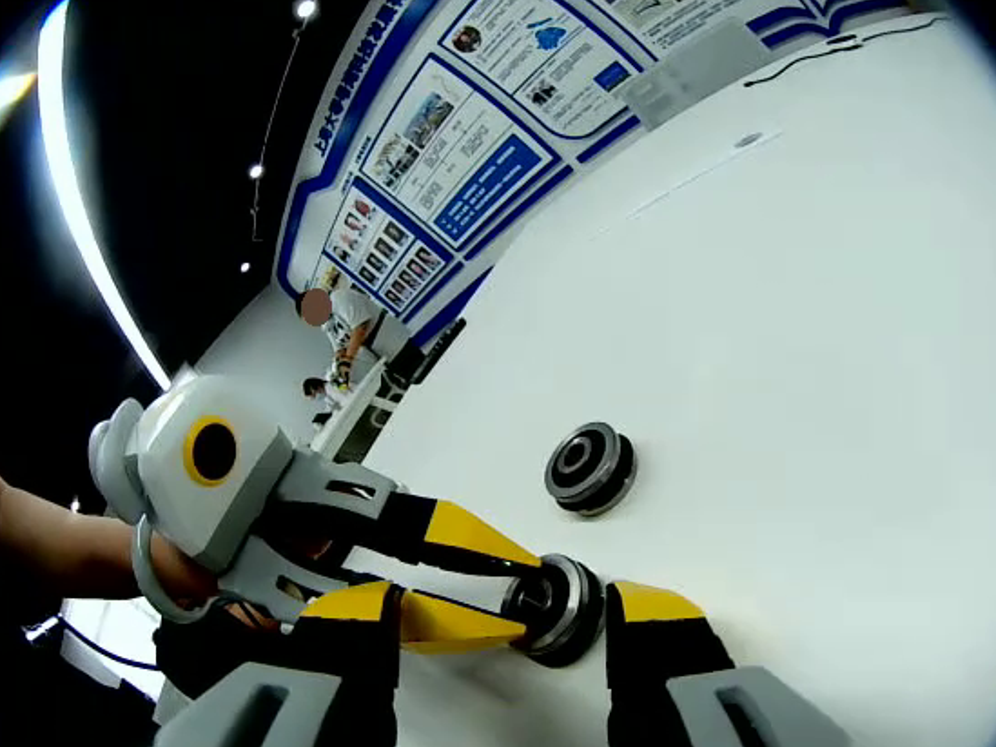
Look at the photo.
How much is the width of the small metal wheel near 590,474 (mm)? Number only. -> 41
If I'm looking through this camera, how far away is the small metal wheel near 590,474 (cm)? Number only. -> 15.8
